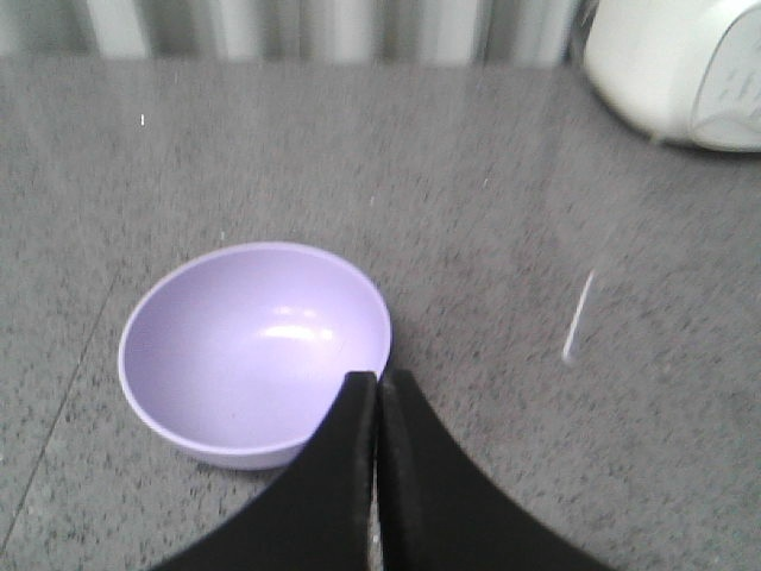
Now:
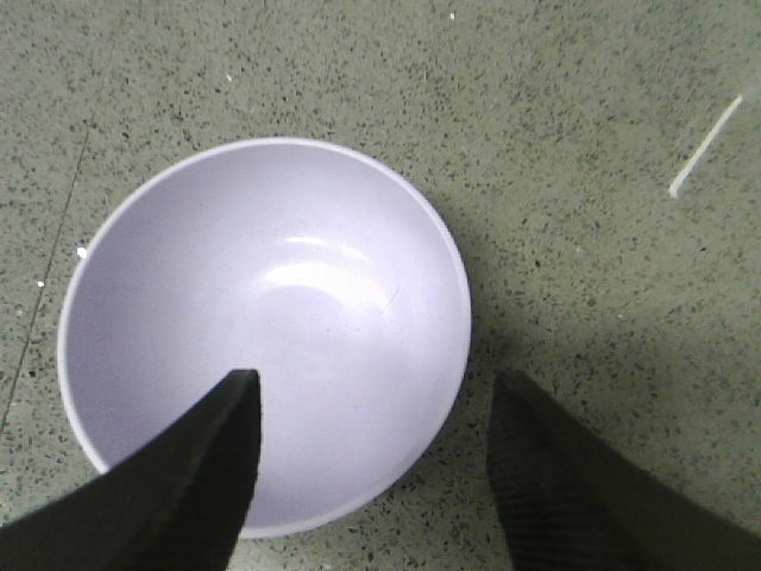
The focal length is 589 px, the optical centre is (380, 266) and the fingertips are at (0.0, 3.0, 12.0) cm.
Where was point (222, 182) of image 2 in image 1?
[227, 274]
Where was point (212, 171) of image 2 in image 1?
[220, 266]
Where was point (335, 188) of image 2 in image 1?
[303, 275]
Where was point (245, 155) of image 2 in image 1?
[244, 255]
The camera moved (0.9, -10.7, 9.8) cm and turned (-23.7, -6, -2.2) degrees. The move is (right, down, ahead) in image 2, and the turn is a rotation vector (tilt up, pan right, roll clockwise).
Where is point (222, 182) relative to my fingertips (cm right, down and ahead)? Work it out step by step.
Same point in image 1: (227, 274)
Lens distortion: small
Corrected for the turn = (227, 274) rotated by (23.7, 6, 2.2) degrees = (287, 14)
Disparity in y = 14 - 182 = -168 px
Pixels from centre = 14 - 266 = -252 px
Depth = (focal length * move down - pixels from centre * move ahead) / disparity = (589 * (-10.7) - (-252) * 9.8) / (-168) = (-6302.3 - (-2469.6)) / (-168) = -3832.7 / (-168) = 22.8 cm
Right of the camera = (x - centre x) * depth / focal length = (222 - 380) * 22.8 / 589 = -6.1 cm
Down from the camera = (y - centre y) * depth / focal length = (182 - 266) * 22.8 / 589 = -3.3 cm
From the fingertips = (right, down, depth) - fingertips = (-6.1, -3.3, 22.8) - (0.0, 3.0, 12.0) = (-6.1, -6.3, 10.8) cm
Between the fingers? no
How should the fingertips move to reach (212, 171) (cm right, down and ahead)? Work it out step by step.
Same point in image 1: (220, 266)
Lens distortion: small
Corrected for the turn = (220, 266) rotated by (23.7, 6, 2.2) degrees = (279, 5)
Disparity in y = 5 - 171 = -166 px
Pixels from centre = 5 - 266 = -261 px
Depth = (focal length * move down - pixels from centre * move ahead) / disparity = (589 * (-10.7) - (-261) * 9.8) / (-166) = (-6302.3 - (-2557.8)) / (-166) = -3744.5 / (-166) = 22.6 cm
Right of the camera = (x - centre x) * depth / focal length = (212 - 380) * 22.6 / 589 = -6.4 cm
Down from the camera = (y - centre y) * depth / focal length = (171 - 266) * 22.6 / 589 = -3.6 cm
From the fingertips = (right, down, depth) - fingertips = (-6.4, -3.6, 22.6) - (0.0, 3.0, 12.0) = (-6.4, -6.6, 10.6) cm
Between the fingers? no
